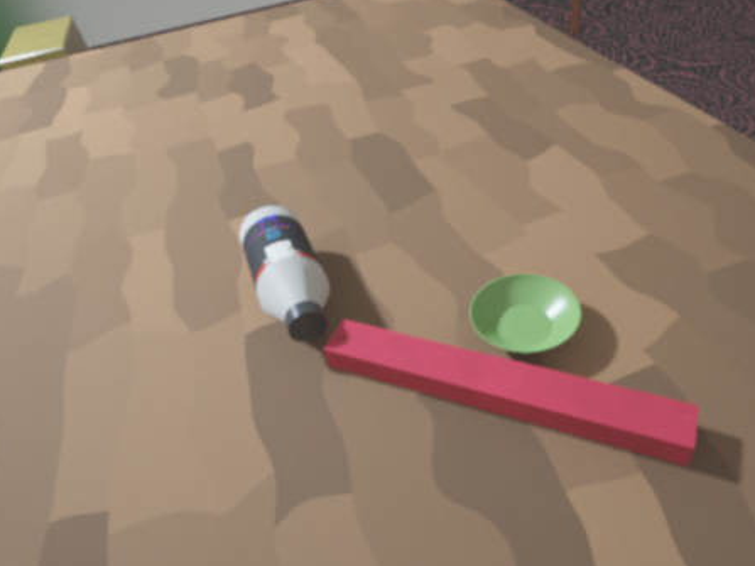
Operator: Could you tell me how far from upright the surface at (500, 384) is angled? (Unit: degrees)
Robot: 90°
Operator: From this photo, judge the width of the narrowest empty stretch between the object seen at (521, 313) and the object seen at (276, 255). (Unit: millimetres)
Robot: 107 mm
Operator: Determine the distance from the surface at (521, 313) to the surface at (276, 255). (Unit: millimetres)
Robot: 196 mm
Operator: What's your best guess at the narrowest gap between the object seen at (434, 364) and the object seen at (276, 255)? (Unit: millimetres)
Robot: 7 mm
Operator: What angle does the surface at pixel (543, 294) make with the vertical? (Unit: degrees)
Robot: 52°
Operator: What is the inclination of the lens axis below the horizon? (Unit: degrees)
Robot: 41°
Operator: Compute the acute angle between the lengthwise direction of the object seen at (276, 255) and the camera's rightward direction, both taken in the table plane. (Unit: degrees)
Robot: 70°
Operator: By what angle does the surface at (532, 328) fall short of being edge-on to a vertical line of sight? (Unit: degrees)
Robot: 90°
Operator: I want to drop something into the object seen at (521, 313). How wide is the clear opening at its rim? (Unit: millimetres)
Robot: 79 mm
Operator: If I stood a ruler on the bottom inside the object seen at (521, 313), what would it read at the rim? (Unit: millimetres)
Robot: 16 mm
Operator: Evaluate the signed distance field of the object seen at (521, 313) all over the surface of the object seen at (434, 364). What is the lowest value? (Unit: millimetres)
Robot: 8 mm
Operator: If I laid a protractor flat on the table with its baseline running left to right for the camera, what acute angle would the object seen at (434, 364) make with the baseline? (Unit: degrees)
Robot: 26°
